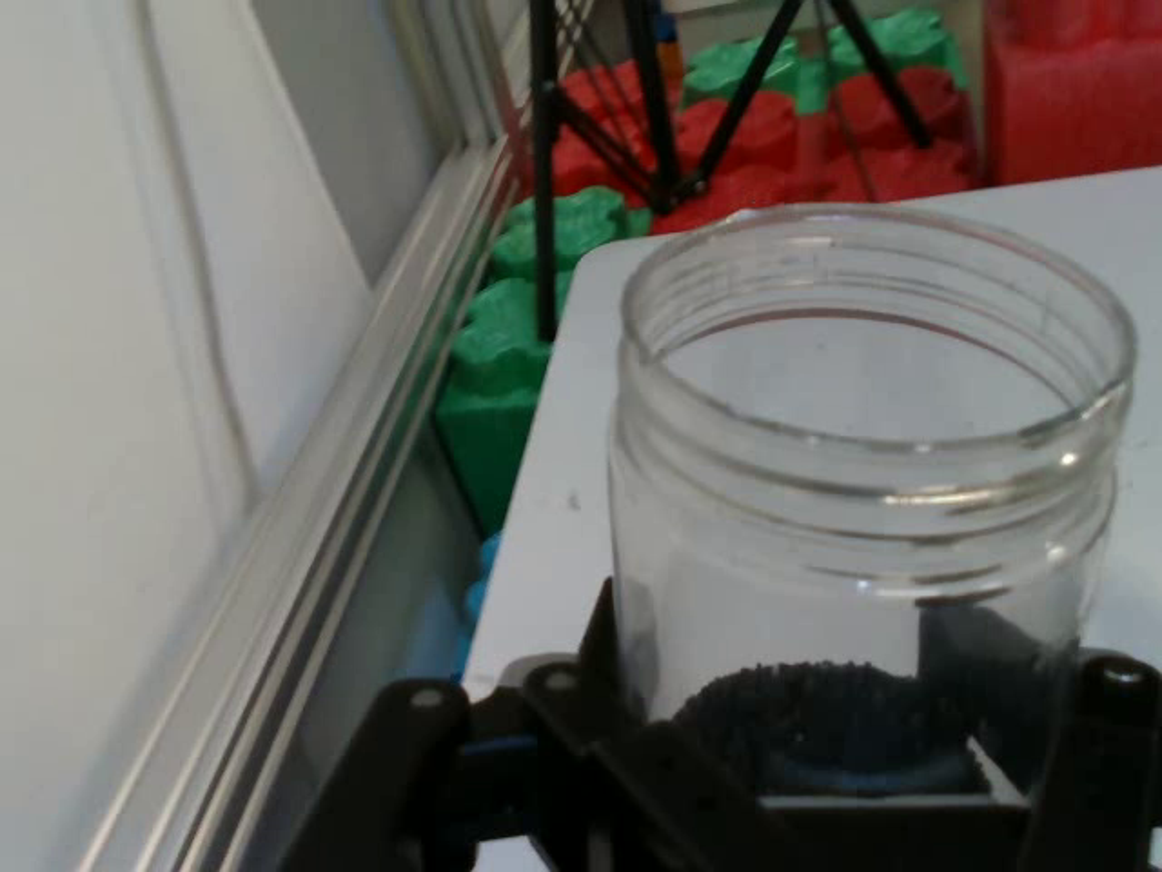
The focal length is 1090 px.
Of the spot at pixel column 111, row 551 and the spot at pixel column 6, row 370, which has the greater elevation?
the spot at pixel column 6, row 370

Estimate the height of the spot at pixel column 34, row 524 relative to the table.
roughly 10.7 centimetres

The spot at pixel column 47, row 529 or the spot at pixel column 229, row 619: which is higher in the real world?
the spot at pixel column 47, row 529

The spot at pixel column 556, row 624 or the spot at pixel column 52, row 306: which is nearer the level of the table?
the spot at pixel column 556, row 624

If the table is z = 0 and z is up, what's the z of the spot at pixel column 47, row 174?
roughly 23.4 centimetres

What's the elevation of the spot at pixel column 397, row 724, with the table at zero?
roughly 30.4 centimetres

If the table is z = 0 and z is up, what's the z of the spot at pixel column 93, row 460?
roughly 10.3 centimetres

